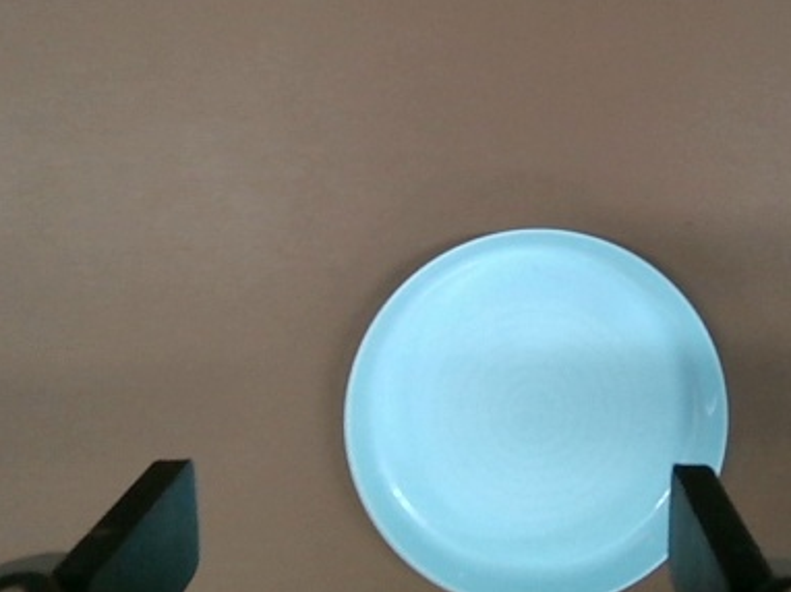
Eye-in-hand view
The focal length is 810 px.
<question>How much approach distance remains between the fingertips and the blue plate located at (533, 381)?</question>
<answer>23.7 centimeters.</answer>
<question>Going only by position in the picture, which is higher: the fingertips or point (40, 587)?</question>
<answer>The fingertips.</answer>
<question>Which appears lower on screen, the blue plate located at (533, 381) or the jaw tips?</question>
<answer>The jaw tips.</answer>
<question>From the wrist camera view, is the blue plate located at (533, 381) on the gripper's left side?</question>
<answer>No.</answer>
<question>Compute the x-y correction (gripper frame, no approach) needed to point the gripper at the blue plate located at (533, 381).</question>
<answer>3.5 centimeters right and 4.7 centimeters down.</answer>
